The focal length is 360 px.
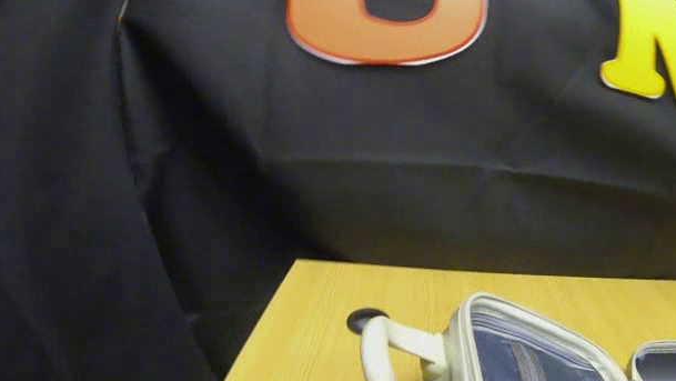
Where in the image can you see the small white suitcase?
[462, 346]

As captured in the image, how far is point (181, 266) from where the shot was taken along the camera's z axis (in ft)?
1.925

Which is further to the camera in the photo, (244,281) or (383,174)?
(244,281)

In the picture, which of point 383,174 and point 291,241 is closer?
point 383,174

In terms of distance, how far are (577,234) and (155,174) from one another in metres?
0.672

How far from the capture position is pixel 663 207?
0.391 meters

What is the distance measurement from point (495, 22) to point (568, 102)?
0.159 meters

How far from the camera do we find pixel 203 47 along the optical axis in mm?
470

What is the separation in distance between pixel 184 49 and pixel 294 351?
0.495m

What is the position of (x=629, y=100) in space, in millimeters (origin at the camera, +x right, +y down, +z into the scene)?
(394, -177, 368)

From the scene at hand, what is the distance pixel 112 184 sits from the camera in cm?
48.3

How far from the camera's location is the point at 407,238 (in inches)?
19.97

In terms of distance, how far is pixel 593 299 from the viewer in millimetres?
401

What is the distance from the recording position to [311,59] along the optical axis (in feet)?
1.552

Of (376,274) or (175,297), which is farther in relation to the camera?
(175,297)

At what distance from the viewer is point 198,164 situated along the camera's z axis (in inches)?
21.37

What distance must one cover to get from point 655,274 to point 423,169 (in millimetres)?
478

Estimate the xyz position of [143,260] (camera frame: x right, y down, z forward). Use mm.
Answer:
(-336, 113, 534)

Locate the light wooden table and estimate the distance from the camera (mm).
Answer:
(273, 379), 296 mm
